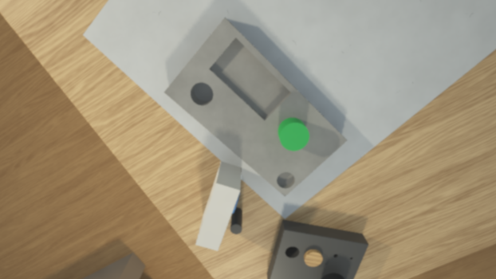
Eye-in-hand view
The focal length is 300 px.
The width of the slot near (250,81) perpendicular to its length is 4.8 cm.
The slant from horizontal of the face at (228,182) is 89°.
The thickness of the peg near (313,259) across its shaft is 2.8 cm.
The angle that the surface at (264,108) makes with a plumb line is 90°.
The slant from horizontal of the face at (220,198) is 0°.
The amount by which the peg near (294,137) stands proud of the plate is 2.7 cm.
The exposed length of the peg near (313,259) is 0.7 cm.
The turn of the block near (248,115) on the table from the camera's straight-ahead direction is 47°.
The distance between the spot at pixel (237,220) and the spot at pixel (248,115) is 15.5 cm.
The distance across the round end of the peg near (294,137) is 3.7 cm.
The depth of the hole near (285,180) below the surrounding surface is 0.9 cm.
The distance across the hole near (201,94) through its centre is 2.9 cm.
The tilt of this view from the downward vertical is 18°.
